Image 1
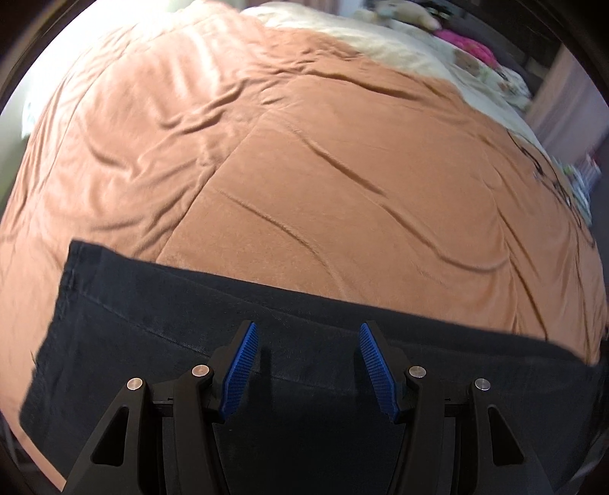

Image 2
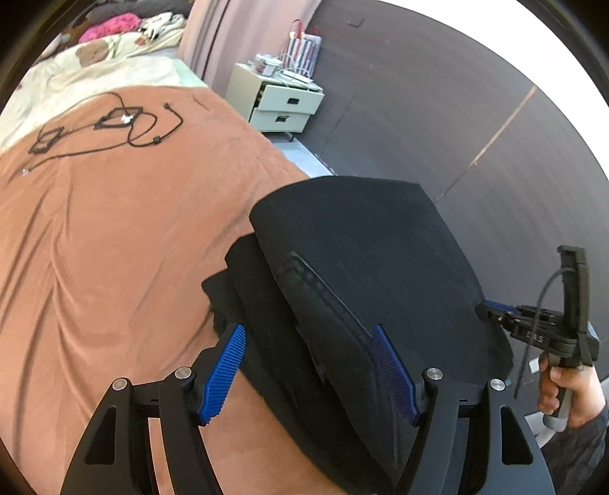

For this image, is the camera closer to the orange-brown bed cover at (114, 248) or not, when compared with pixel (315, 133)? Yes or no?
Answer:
Yes
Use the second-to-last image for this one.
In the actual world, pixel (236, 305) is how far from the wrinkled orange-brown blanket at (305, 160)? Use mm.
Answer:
182mm
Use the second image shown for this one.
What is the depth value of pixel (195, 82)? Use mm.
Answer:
553mm
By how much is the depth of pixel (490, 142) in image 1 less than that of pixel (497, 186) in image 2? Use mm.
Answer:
371mm
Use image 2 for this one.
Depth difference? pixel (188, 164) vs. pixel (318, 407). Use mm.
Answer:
171mm
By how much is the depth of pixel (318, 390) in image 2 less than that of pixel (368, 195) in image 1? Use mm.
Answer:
79mm
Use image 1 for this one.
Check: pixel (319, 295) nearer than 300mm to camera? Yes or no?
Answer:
Yes
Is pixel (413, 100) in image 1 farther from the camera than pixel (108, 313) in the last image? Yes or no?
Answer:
Yes
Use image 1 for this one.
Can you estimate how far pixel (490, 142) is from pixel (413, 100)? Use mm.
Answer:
194mm
